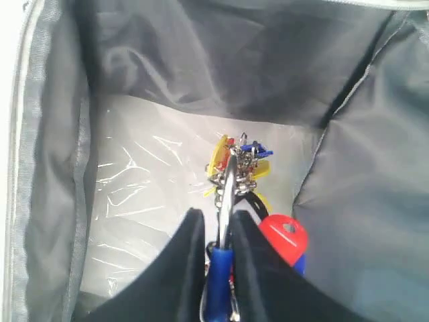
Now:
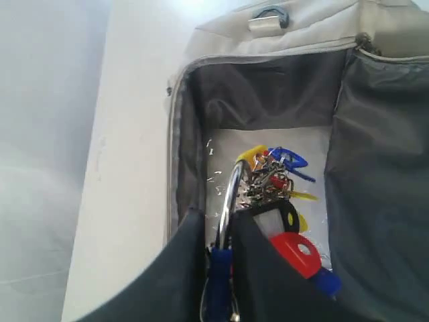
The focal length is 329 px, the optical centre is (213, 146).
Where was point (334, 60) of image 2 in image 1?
[371, 25]
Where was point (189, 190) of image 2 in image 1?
[57, 218]
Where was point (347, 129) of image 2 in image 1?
[348, 146]
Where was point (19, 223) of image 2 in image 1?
out of view
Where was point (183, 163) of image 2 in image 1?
[46, 171]
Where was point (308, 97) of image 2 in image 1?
[297, 80]
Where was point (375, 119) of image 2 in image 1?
[395, 137]
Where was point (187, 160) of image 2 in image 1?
[56, 164]
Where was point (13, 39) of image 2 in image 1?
out of view
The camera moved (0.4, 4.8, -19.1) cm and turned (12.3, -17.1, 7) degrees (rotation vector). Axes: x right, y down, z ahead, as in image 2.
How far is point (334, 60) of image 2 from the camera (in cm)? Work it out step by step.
In image 1: (371, 25)
Lens distortion: small
With the camera's turn undone = (371, 25) rotated by (-12.3, 17.1, -7) degrees = (484, 57)
Parallax in x = 484 - 334 = 150 px
Pixels from centre = 484 - 213 = 271 px
Depth = (focal length * move right - pixels from centre * move ahead) / parallax = (329 * 0.4 - 271 * (-19.1)) / 150 = (131.6 - (-5176.1)) / 150 = 5307.7 / 150 = 35.4 cm
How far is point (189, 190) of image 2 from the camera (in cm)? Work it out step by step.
In image 1: (57, 218)
Lens distortion: small
With the camera's turn undone = (57, 218) rotated by (-12.3, 17.1, -7) degrees = (172, 300)
Parallax in y = 300 - 190 = 110 px
Pixels from centre = 300 - 146 = 154 px
Depth = (focal length * move down - pixels from centre * move ahead) / parallax = (329 * 4.8 - 154 * (-19.1)) / 110 = (1579.2 - (-2941.4)) / 110 = 4520.6 / 110 = 41.1 cm
